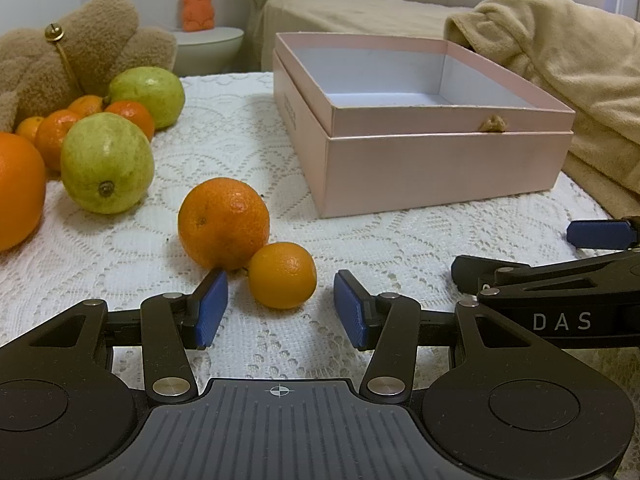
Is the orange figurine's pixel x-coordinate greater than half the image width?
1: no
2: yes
1

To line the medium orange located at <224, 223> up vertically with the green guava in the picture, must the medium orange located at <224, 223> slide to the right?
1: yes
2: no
2

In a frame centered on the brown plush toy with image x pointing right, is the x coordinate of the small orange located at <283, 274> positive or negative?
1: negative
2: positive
2

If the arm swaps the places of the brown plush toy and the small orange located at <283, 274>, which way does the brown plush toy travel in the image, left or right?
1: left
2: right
2

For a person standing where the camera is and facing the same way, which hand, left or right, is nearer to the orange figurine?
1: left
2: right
1

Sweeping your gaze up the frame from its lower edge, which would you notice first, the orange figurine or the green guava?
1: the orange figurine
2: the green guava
2

